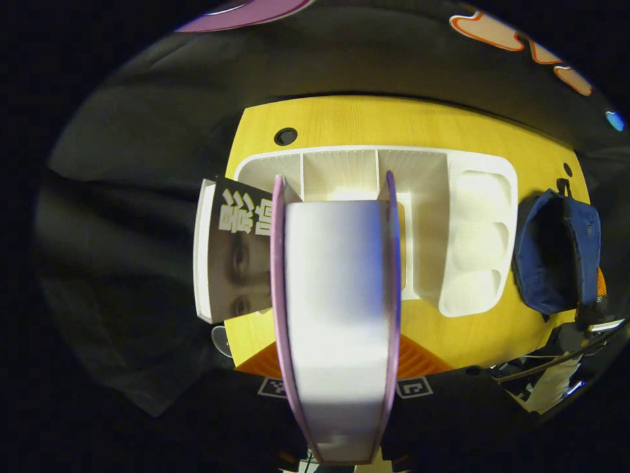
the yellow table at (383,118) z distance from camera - 36.9 cm
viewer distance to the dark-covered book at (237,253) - 21.0 cm
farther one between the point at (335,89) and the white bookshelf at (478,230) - the point at (335,89)
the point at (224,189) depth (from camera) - 18.6 cm
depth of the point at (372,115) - 37.4 cm
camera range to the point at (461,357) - 32.8 cm
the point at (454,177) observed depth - 18.6 cm
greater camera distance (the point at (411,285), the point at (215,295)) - the point at (411,285)
